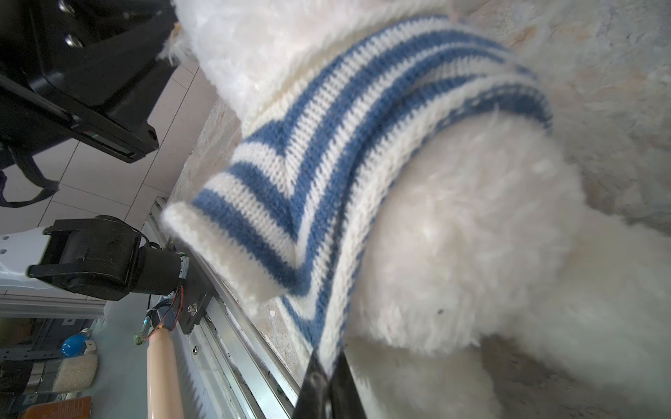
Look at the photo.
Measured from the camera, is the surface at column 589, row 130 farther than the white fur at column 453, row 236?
Yes.

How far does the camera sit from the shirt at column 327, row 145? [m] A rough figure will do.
Looks like 0.06 m.

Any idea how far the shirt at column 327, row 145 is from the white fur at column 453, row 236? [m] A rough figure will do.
Looks like 0.04 m.

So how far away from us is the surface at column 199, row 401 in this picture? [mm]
Somewhere near 276 mm.

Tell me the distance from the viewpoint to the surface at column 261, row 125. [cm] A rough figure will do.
Around 7 cm.

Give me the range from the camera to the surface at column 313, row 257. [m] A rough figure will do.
I'd say 0.07 m.

